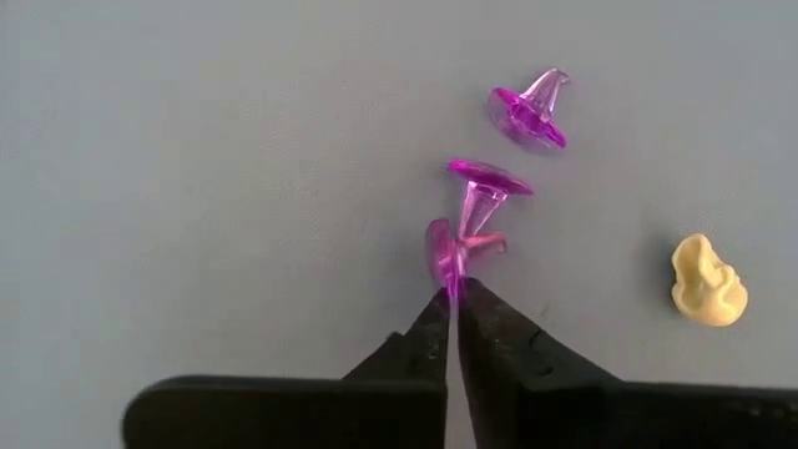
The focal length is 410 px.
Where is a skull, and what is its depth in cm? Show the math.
Position in the image: (708, 281)
Opposite edges: (677, 307), (728, 265)
Size in pixels = √((728 − 677)² + (307 − 265)²) = 66 px
Real size ≈ 1.7 cm
Depth = focal length × real size ÷ size in pixels = 410 × 1.7 ÷ 66 = 10.6 cm
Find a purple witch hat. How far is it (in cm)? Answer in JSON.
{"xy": [445, 253], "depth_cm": 10.9}
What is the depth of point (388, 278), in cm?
11.1
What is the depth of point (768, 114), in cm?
11.5
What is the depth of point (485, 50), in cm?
10.9
